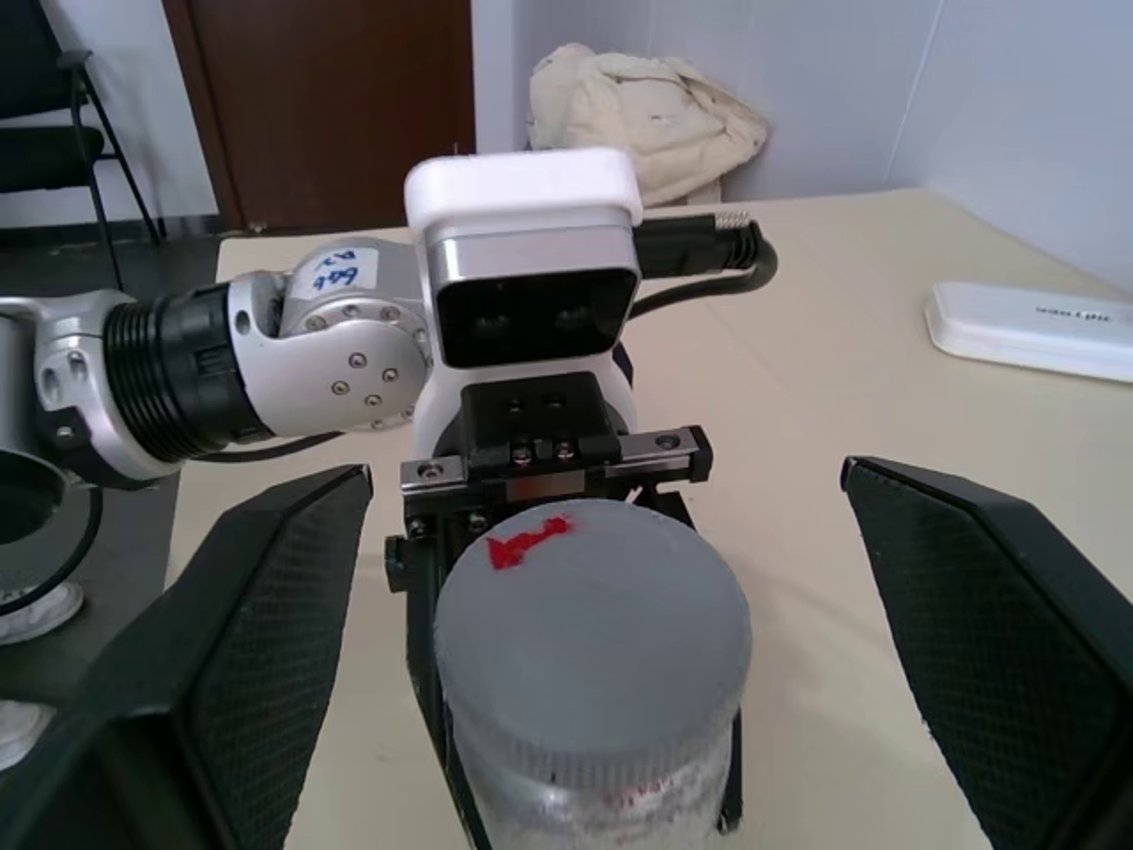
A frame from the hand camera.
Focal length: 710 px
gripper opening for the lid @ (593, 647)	5 cm.
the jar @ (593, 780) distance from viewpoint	9 cm.
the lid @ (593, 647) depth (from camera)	10 cm.
